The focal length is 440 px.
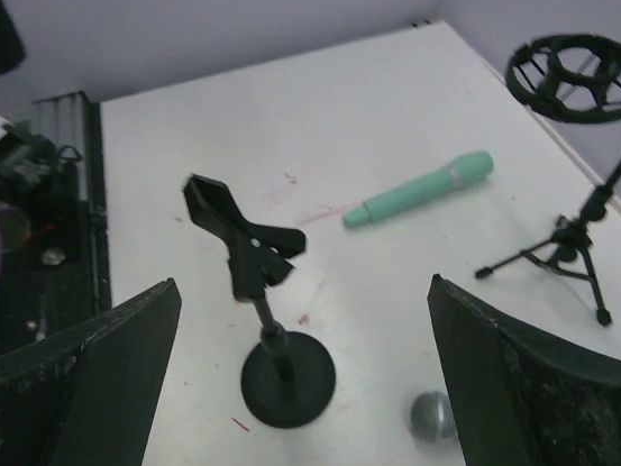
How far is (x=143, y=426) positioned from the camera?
11.9cm

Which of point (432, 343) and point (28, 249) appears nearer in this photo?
point (432, 343)

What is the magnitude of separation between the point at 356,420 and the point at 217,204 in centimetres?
33.9

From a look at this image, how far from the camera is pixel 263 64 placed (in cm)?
85.7

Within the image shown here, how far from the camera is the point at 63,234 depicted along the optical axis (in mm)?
643

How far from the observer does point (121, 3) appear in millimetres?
748

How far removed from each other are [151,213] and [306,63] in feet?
1.377

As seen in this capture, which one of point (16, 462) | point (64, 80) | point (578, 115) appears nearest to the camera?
point (16, 462)

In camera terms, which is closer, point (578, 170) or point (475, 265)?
point (475, 265)

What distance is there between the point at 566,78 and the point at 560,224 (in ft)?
1.114

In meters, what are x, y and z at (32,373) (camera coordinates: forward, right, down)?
(0.077, -0.048, 0.024)

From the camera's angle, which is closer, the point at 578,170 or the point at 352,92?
the point at 578,170

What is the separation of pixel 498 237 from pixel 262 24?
597 millimetres

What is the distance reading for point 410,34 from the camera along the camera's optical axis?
0.883 metres

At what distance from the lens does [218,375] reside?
0.521 metres

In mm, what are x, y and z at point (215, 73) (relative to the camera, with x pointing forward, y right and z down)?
(898, -194, -324)

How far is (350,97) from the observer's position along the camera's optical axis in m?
0.785

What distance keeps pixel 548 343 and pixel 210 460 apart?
0.468m

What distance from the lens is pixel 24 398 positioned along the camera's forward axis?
0.237ft

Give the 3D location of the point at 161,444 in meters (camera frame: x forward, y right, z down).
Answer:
(0.483, -0.163, 0.231)

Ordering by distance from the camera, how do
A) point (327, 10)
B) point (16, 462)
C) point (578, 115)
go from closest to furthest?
1. point (16, 462)
2. point (578, 115)
3. point (327, 10)

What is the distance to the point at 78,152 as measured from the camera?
2.463 ft

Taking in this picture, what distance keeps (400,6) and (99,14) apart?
1.905 feet
